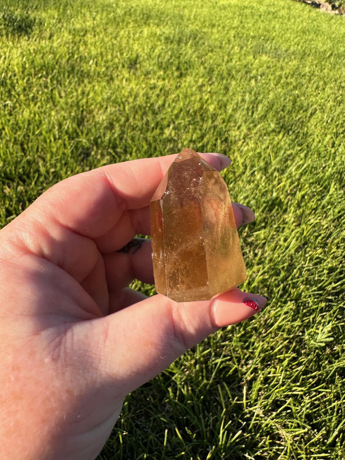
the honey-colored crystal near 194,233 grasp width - 3cm
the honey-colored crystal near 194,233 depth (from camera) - 20cm
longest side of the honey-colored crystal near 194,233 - 6cm
